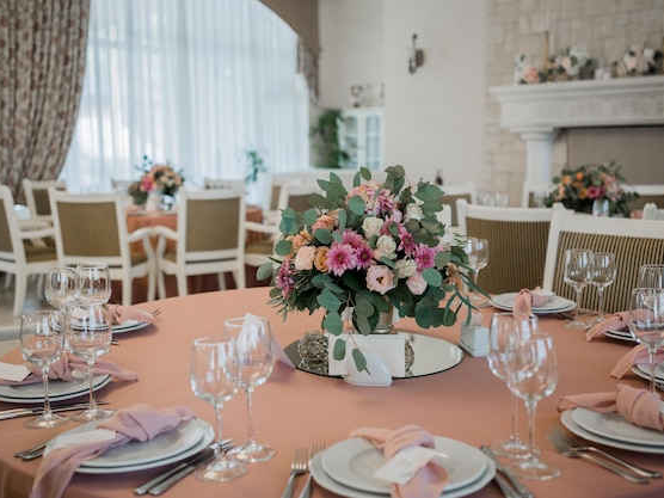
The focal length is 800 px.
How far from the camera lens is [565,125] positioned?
23.2 ft

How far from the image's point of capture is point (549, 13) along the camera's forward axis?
7412mm

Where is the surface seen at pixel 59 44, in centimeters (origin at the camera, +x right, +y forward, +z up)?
(-293, 864, 219)

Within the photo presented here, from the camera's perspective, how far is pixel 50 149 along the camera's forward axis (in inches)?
341

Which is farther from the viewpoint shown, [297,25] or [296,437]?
[297,25]

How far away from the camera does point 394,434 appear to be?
122cm

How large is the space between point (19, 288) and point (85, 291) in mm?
4278

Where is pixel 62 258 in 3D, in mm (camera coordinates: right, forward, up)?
(-1809, 5410, -64)

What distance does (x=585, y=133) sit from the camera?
7.19 m

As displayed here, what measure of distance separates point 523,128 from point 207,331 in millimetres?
5743

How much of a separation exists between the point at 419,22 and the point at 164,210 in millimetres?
3761

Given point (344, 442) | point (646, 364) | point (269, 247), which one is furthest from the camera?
point (269, 247)

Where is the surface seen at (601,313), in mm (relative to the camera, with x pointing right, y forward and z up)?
(752, 2217, -180)

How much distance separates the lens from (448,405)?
152cm

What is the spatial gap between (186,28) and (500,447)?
9.41 metres

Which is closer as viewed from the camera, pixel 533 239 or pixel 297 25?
pixel 533 239

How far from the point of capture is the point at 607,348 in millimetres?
1924

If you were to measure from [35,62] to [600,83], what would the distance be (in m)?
5.71

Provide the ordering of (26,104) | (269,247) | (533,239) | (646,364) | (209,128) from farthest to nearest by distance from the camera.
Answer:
1. (209,128)
2. (26,104)
3. (269,247)
4. (533,239)
5. (646,364)

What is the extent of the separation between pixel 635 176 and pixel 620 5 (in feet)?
4.88

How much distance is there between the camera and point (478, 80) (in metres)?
8.15

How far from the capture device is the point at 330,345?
1.68 meters

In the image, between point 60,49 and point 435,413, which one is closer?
point 435,413
